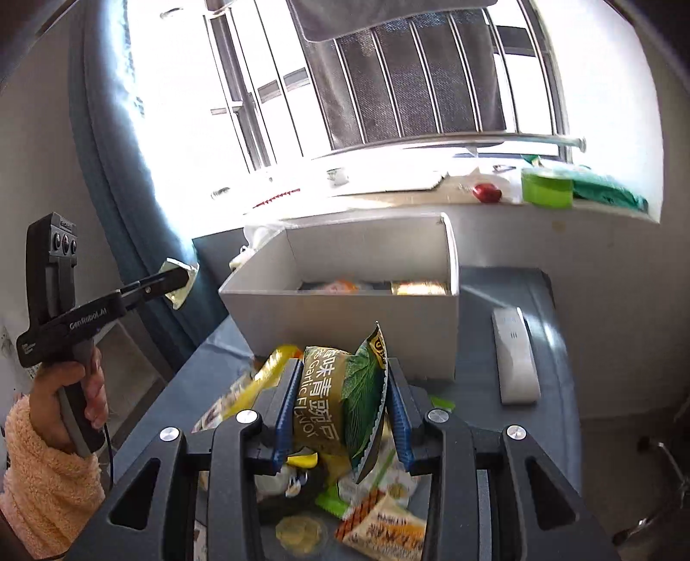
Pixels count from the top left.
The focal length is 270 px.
- Could you estimate how far the point at (378,130) is from the camera?
- Measured from the camera, the point at (378,130) is 73.4 centimeters away.
- The point at (408,521) and the point at (343,382): which is further from the camera?
- Of the point at (408,521) and the point at (343,382), the camera is farther from the point at (408,521).
- Need the closer of the point at (509,322) and the point at (241,201) to the camera.
- Between the point at (509,322) and the point at (241,201), the one more in the foreground is the point at (509,322).
- From the camera's point of view, which is nearer: the point at (168,180) or the point at (284,195)?
- In the comparison between the point at (168,180) and the point at (284,195), the closer to the camera is the point at (168,180).
- Estimate, in the real 3D scene, the distance from the point at (378,130) to the point at (168,180).
- Straight-line distance, the point at (378,130) to the point at (168,180): 66.0 centimeters.
- how far is the point at (343,382) from the point at (509,322) in real life
- Measured in 3D, the distance from the point at (509,322) to the point at (343,382) is 28.7 centimeters.
